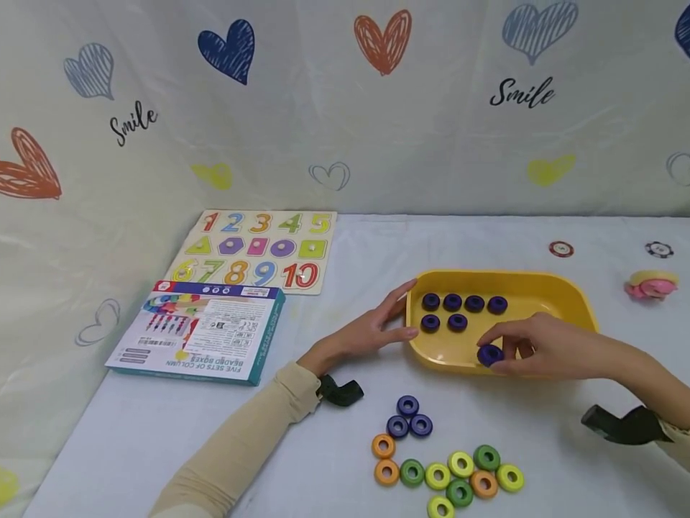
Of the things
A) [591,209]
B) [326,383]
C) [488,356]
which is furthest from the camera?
[591,209]

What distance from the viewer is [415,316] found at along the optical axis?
53.0 centimetres

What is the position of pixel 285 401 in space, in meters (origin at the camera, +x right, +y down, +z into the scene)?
(-0.073, 0.193, 0.416)

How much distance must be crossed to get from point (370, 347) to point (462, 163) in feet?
1.296

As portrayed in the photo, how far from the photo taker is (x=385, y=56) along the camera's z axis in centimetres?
45.3

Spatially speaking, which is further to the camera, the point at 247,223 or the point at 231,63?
the point at 247,223

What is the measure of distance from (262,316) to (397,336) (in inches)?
8.56

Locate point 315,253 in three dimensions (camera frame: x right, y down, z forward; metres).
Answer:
(-0.056, -0.012, 0.643)

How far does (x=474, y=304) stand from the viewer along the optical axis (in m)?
0.517

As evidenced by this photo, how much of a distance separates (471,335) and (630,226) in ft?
1.341

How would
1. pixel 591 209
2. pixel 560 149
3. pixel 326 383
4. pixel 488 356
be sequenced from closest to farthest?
pixel 488 356 → pixel 326 383 → pixel 560 149 → pixel 591 209

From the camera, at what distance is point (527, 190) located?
63.0cm

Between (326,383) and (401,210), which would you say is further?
(401,210)

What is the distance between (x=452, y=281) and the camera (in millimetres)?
524

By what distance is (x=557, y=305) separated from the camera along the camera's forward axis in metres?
0.481

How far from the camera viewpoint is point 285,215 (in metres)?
0.718

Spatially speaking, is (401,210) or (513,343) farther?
(401,210)

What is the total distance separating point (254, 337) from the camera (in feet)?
1.663

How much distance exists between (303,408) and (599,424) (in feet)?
1.066

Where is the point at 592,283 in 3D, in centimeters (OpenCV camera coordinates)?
(40.2, 4.4, 53.4)

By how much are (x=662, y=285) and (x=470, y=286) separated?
263mm

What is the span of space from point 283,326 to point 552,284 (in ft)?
1.350

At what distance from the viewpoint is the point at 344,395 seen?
0.442 metres
